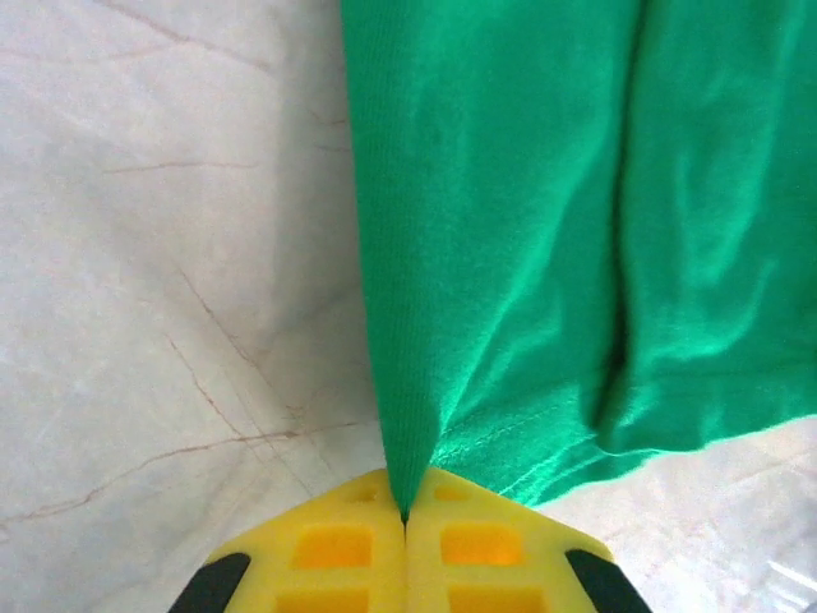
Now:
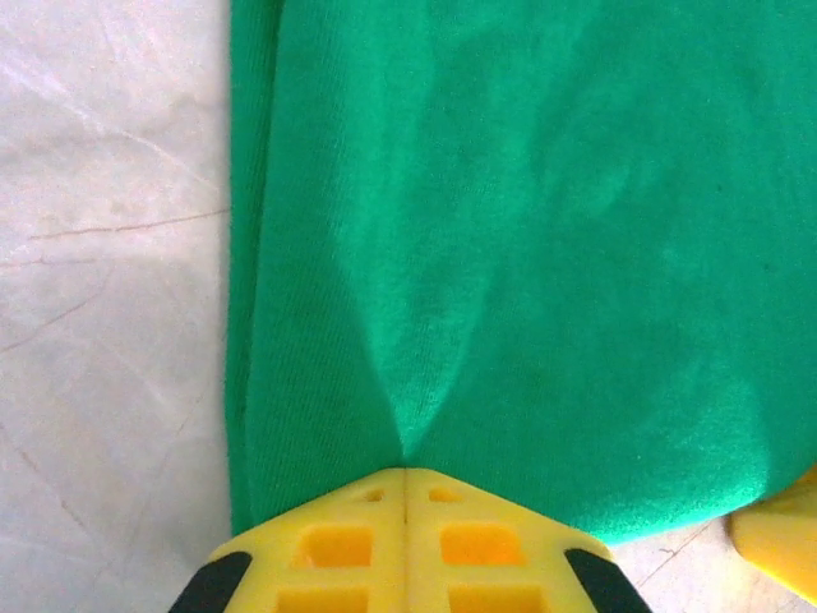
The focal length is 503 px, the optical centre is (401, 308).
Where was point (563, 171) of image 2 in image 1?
out of view
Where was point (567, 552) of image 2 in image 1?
on the gripper
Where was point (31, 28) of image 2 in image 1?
out of view
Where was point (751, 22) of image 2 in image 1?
out of view
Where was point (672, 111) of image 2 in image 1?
out of view
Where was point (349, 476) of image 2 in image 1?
moved
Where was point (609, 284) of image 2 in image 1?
out of view
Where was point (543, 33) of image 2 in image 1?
out of view
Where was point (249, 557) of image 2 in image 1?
on the gripper
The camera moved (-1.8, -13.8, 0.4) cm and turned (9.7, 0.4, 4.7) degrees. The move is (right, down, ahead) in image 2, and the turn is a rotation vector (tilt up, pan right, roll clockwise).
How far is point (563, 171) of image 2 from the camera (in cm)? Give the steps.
In image 1: out of view, so can't triangulate
Depth by eye ≈ 11.5 cm
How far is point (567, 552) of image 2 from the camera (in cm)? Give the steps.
In image 1: it moves with the camera, so can't triangulate
Depth by eye ≈ 6.2 cm
